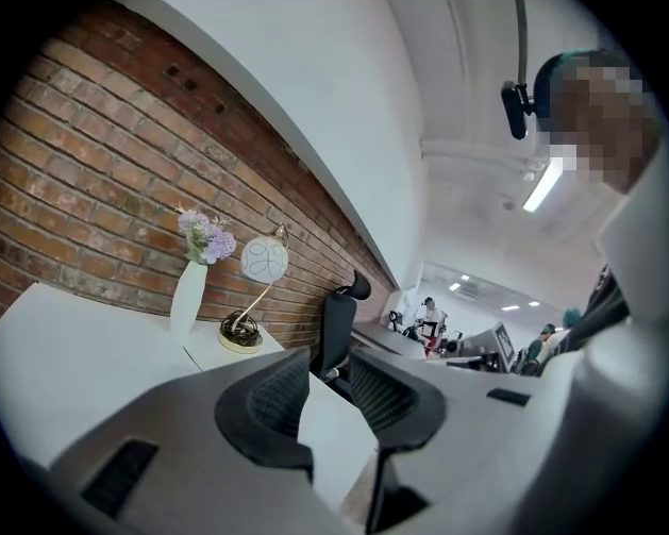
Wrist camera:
**Need depth of the round shade seen at 263,258 from the camera. Don't guess: give "none" if it isn't shown.**
Approximately 38.3 centimeters.

